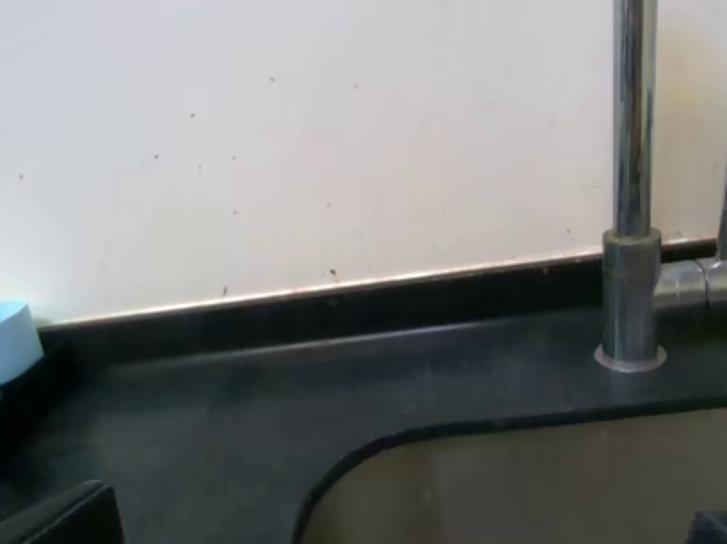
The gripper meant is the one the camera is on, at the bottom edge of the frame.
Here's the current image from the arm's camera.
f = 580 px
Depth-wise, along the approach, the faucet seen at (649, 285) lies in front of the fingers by 27 cm.
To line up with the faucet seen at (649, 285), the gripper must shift right.
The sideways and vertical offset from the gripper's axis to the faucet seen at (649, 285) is 15 cm right and 8 cm down.
